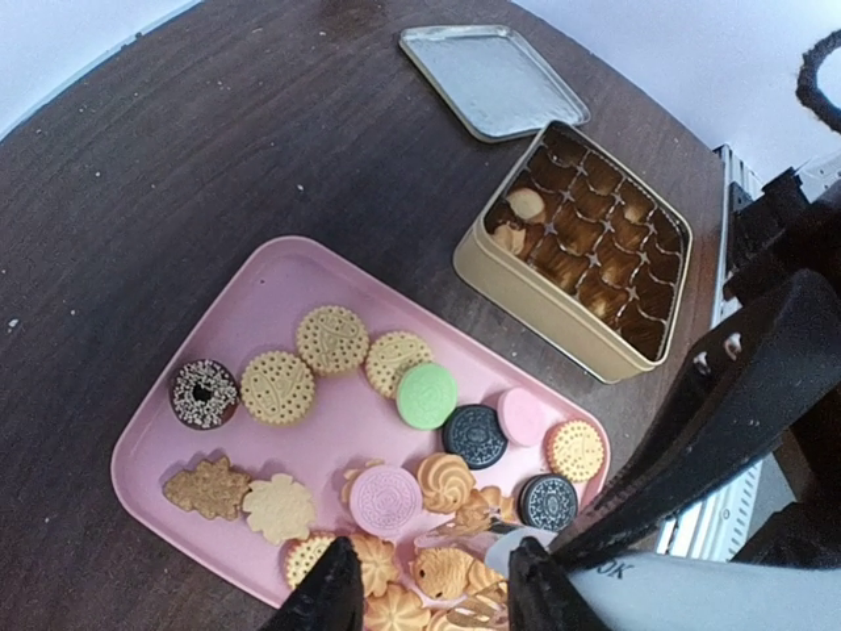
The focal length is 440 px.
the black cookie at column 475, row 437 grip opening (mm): 45
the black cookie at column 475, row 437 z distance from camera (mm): 288
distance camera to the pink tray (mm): 301
